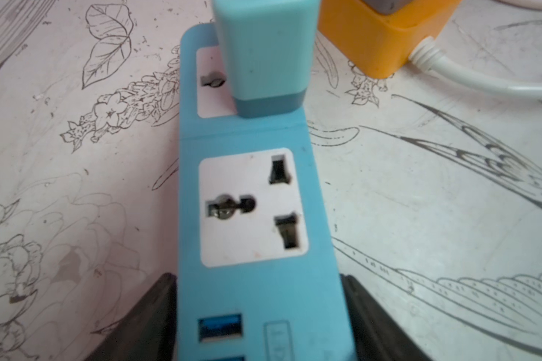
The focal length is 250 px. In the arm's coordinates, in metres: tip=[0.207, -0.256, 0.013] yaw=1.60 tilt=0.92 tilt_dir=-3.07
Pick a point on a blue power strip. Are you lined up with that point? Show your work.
Blue power strip: pixel (254, 206)
Going straight down, the gripper lands at: (259, 287)
Error right in the picture ~ 0.001 m
Error up in the picture ~ 0.022 m
Picture right, in the arm's axes = (cos(yaw), sin(yaw)) = (cos(1.60), sin(1.60)) = (-0.029, 1.000)
Picture up, in the arm's axes = (-sin(yaw), cos(yaw)) = (-1.000, -0.029)
Move = error right * picture right + error up * picture up = 0.001 * (-0.029, 1.000) + 0.022 * (-1.000, -0.029) = (-0.022, 0.000) m
Target = tip + move = (0.207, -0.256) + (-0.022, 0.000) = (0.185, -0.256) m
Length of the move = sqrt((-0.022)**2 + 0.000**2) = 0.022 m
Lined up (within 0.02 m)? 0.022 >= 0.02, so no
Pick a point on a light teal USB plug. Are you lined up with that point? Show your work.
Light teal USB plug: pixel (265, 44)
Going straight down, the gripper lands at: (259, 287)
Error right in the picture ~ 0.006 m
Error up in the picture ~ 0.052 m
Picture right, in the arm's axes = (cos(yaw), sin(yaw)) = (cos(1.60), sin(1.60)) = (-0.029, 1.000)
Picture up, in the arm's axes = (-sin(yaw), cos(yaw)) = (-1.000, -0.029)
Move = error right * picture right + error up * picture up = 0.006 * (-0.029, 1.000) + 0.052 * (-1.000, -0.029) = (-0.052, 0.004) m
Target = tip + move = (0.207, -0.256) + (-0.052, 0.004) = (0.155, -0.252) m
Length of the move = sqrt((-0.052)**2 + 0.004**2) = 0.052 m
Lined up (within 0.02 m)? 0.052 >= 0.02, so no
